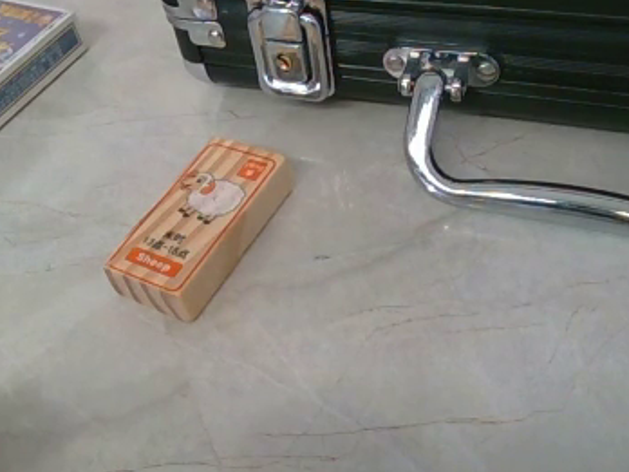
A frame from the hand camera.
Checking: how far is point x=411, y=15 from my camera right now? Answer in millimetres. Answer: 212 mm from the camera.
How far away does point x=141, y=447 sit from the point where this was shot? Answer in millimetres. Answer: Its depth is about 180 mm.
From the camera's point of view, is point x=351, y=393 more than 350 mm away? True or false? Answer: False
